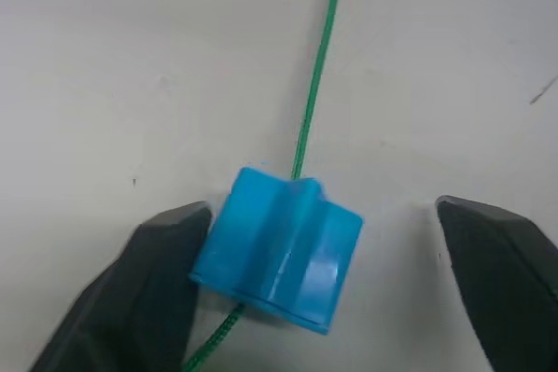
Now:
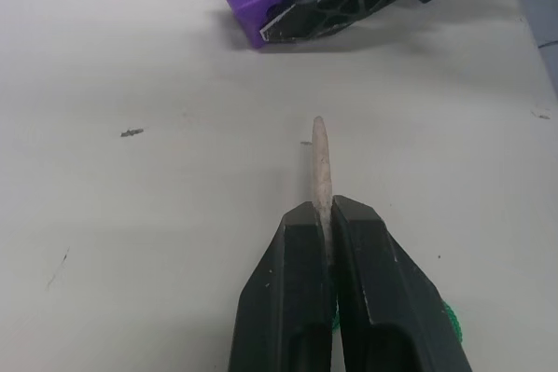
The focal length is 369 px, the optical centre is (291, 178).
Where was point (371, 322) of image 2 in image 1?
on the gripper
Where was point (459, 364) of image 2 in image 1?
on the gripper
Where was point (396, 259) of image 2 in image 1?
on the gripper
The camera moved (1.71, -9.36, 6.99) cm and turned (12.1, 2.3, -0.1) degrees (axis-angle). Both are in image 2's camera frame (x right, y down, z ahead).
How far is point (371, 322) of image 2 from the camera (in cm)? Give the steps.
Match in image 1: it moves with the camera, so can't triangulate
Depth ~ 5.8 cm
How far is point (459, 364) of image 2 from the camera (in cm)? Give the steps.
Match in image 1: it moves with the camera, so can't triangulate
Depth ~ 5.6 cm
